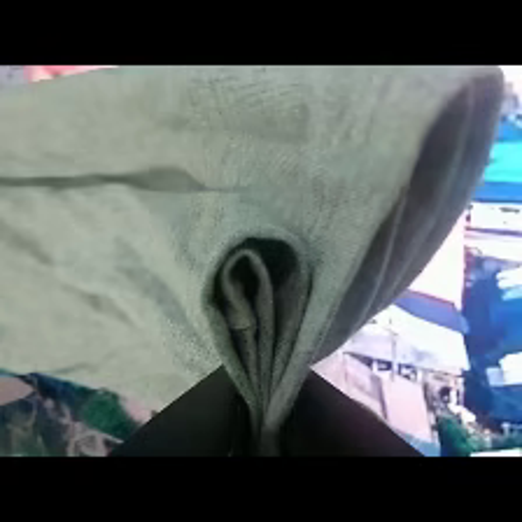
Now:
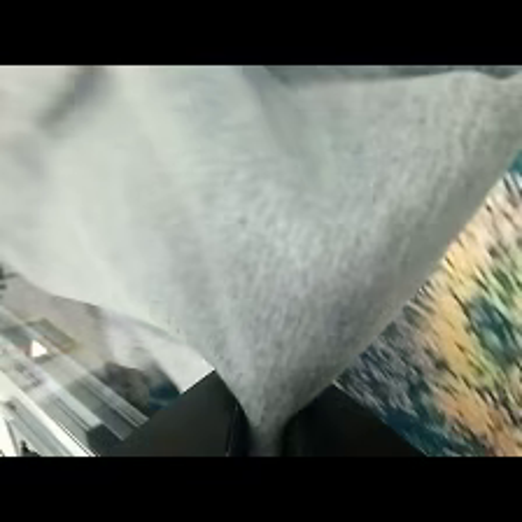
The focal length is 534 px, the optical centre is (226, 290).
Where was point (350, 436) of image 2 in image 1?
on the gripper
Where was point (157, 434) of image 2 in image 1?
on the gripper
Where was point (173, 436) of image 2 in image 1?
on the gripper
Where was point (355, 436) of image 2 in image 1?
on the gripper
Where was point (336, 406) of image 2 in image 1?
on the gripper
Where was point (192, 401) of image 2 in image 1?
on the gripper
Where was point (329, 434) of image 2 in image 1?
on the gripper
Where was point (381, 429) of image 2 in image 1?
on the gripper
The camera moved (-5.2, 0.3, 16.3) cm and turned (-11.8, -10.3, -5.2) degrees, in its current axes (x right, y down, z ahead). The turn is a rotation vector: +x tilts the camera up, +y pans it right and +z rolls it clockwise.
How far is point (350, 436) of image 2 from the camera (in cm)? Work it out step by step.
Same point in image 1: it moves with the camera, so can't triangulate
Depth by eye: about 10.7 cm
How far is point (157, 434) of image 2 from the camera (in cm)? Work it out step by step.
Same point in image 1: it moves with the camera, so can't triangulate
Depth by eye: about 10.8 cm
